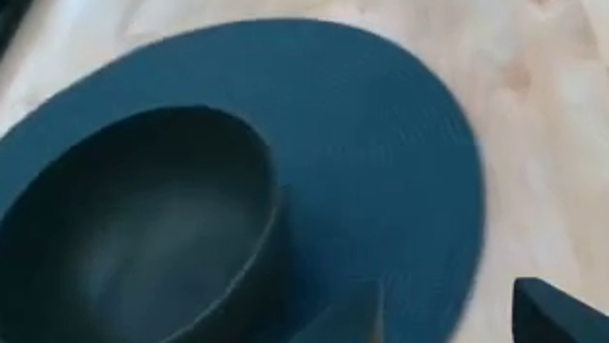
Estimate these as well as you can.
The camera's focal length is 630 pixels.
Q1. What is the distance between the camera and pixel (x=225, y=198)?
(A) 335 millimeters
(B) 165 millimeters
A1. (A) 335 millimeters

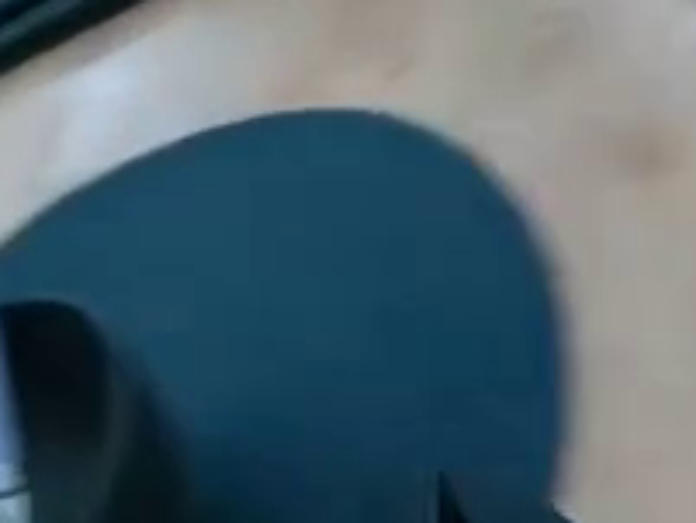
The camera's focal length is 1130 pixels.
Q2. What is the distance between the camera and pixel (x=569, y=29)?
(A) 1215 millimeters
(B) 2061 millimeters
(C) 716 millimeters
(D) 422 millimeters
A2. (D) 422 millimeters

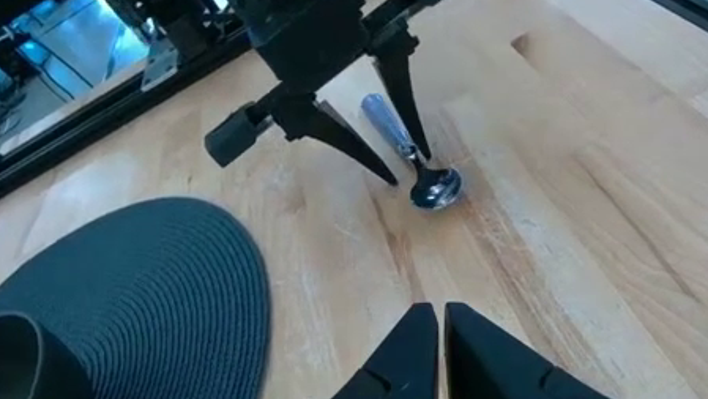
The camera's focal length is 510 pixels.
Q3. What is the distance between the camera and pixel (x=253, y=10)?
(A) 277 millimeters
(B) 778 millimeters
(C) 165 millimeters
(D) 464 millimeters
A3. (A) 277 millimeters

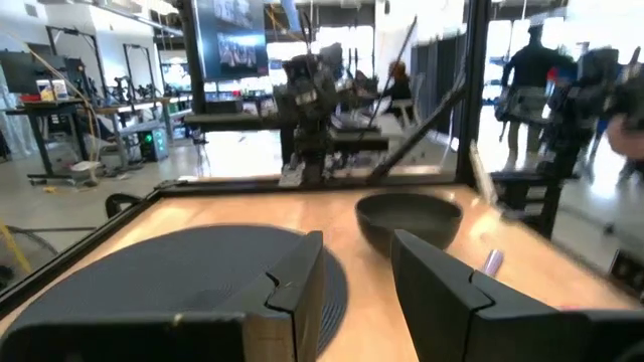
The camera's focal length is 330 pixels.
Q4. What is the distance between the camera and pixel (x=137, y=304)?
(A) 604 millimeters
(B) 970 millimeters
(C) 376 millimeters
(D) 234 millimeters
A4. (C) 376 millimeters

